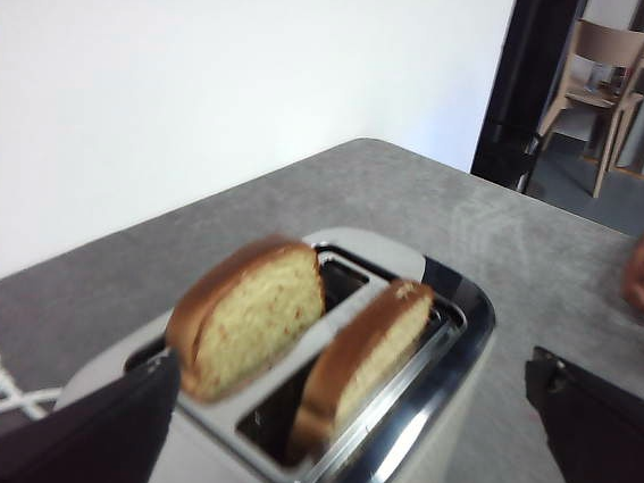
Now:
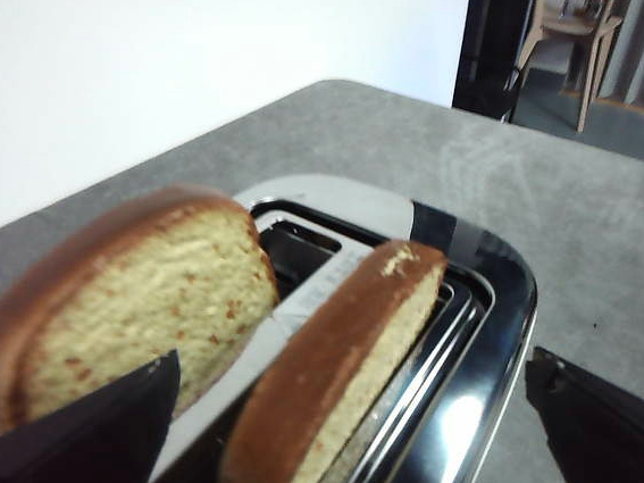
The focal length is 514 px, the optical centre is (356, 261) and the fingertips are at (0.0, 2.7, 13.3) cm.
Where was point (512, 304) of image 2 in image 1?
[477, 328]
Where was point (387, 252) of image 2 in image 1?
[398, 285]
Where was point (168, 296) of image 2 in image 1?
[269, 298]
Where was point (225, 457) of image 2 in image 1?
[307, 384]
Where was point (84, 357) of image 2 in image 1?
[226, 327]
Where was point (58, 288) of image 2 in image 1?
[224, 285]
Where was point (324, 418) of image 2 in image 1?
[360, 363]
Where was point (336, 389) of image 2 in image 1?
[367, 349]
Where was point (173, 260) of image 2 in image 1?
[274, 277]
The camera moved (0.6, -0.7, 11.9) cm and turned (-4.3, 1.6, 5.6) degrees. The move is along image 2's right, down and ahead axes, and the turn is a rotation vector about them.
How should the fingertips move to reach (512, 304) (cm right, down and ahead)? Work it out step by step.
Same point in image 1: (477, 328)
Lens distortion: small
With the camera's turn undone = (477, 328) rotated by (4.3, -1.6, -5.6) degrees = (465, 278)
Disparity in x = 465 - 512 = -47 px
Pixels from centre = 465 - 356 = 109 px
Depth = (focal length * move right - pixels from centre * move ahead) / disparity = (514 * 0.6 - 109 * 11.9) / (-47) = (308.4 - 1297.1) / (-47) = -988.7 / (-47) = 21.0 cm
Right of the camera = (x - centre x) * depth / focal length = (512 - 356) * 21.0 / 514 = 6.4 cm
Down from the camera = (y - centre y) * depth / focal length = (304 - 261) * 21.0 / 514 = 1.8 cm
From the fingertips = (right, down, depth) - fingertips = (6.4, 1.8, 21.0) - (0.0, 2.7, 13.3) = (6.4, -0.9, 7.7) cm
Would the fingertips close on that exact spot? no
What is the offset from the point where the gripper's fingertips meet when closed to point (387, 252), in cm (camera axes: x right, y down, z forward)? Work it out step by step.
Same point in image 1: (398, 285)
Lens distortion: small
With the camera's turn undone = (398, 285) rotated by (4.3, -1.6, -5.6) degrees = (384, 243)
Disparity in y = 243 - 252 = -9 px, too small to triangulate
Estimated depth ~ 15.9 cm
Right of the camera = (x - centre x) * depth / focal length = (387 - 356) * 15.9 / 514 = 1.0 cm
Down from the camera = (y - centre y) * depth / focal length = (252 - 261) * 15.9 / 514 = -0.3 cm
From the fingertips = (right, down, depth) - fingertips = (1.0, -0.3, 15.9) - (0.0, 2.7, 13.3) = (1.0, -3.0, 2.6) cm
Would the fingertips close on that exact spot? no
